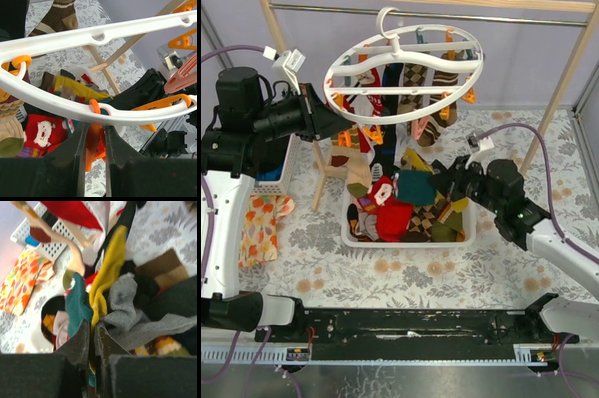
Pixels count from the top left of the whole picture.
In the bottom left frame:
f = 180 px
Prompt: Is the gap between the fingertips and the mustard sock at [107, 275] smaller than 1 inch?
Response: No.

